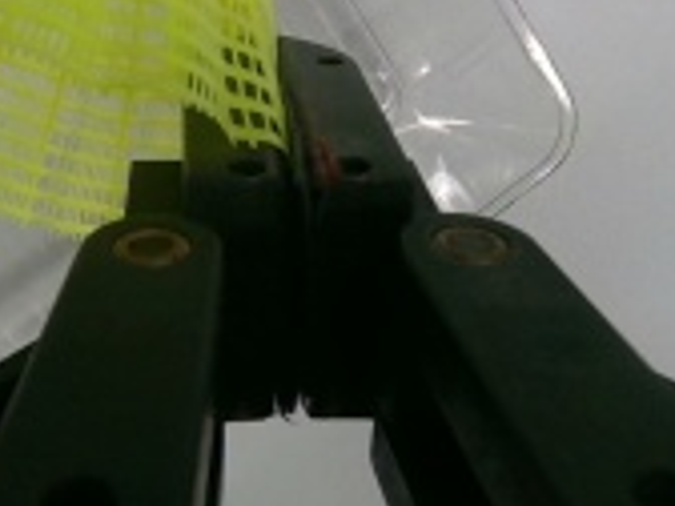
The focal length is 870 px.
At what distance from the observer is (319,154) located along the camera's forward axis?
8.9cm

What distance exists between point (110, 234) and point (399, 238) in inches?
1.07

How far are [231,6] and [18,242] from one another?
0.132 m

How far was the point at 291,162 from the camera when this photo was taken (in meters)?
0.094

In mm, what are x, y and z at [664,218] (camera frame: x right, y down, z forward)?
(96, -11, 275)

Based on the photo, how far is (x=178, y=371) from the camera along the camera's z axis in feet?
0.209

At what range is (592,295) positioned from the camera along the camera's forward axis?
273 millimetres

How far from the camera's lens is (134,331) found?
67 mm

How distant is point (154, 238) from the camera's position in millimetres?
79

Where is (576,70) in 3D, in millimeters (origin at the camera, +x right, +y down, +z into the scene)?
(66, -52, 253)

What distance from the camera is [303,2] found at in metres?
0.220

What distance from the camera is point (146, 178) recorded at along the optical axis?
0.096 m

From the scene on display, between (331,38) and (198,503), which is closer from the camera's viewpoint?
(198,503)

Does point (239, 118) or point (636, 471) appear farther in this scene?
point (239, 118)

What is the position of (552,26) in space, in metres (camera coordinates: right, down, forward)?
(0.059, -0.063, 0.247)

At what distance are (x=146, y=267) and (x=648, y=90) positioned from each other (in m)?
0.220

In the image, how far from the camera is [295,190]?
0.300 feet

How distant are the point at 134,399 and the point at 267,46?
5.6cm

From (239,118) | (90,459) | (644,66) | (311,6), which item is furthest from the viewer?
(644,66)

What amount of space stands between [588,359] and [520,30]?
19.1 cm

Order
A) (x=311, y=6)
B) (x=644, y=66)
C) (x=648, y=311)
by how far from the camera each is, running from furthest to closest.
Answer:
1. (x=648, y=311)
2. (x=644, y=66)
3. (x=311, y=6)

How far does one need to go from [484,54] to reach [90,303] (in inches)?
7.52

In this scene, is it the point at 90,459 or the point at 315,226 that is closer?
the point at 90,459
